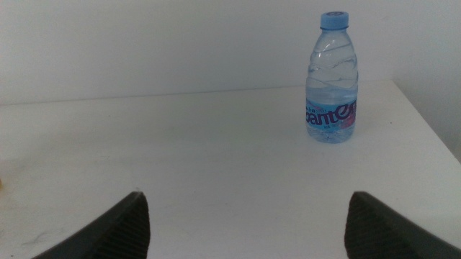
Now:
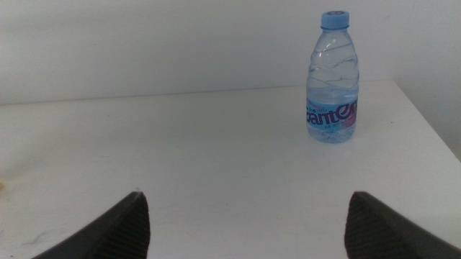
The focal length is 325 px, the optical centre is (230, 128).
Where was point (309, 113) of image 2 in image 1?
[308, 113]
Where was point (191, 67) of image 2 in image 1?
[191, 67]
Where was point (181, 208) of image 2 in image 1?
[180, 208]
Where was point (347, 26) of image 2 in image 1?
[346, 26]
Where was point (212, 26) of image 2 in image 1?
[211, 26]
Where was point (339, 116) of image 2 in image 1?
[338, 117]
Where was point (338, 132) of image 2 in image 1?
[338, 132]
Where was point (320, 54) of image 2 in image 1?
[319, 54]
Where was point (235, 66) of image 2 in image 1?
[235, 66]
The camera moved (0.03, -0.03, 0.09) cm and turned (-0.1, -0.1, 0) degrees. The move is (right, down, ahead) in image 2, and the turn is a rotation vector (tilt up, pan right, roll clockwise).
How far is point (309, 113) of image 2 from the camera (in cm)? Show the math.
Same point in image 1: (308, 113)
Lens distortion: small
With the camera's turn undone = (308, 113) rotated by (0.1, 0.1, 0) degrees = (309, 112)
Disparity in y = 112 − 113 = -1 px, too small to triangulate
Depth by eye ≈ 44.0 cm
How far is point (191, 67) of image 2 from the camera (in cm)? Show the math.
Same point in image 1: (191, 67)
Lens distortion: small
With the camera's turn undone = (191, 67) rotated by (0.1, 0.1, 0) degrees = (192, 66)
Disparity in x = 192 − 191 = 1 px, too small to triangulate
Depth by eye ≈ 62.8 cm
